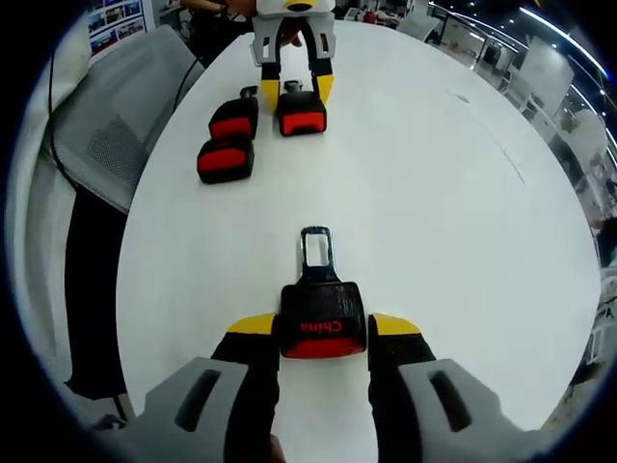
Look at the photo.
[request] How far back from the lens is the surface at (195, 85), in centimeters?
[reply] about 30.6 centimeters
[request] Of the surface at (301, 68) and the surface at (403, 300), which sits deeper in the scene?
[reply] the surface at (301, 68)
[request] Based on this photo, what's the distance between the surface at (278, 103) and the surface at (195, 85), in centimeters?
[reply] about 29.8 centimeters
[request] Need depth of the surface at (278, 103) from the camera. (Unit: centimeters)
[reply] about 20.3 centimeters
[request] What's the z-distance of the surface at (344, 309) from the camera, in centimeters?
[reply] about 11.5 centimeters
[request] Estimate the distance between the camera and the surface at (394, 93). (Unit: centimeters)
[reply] about 29.9 centimeters
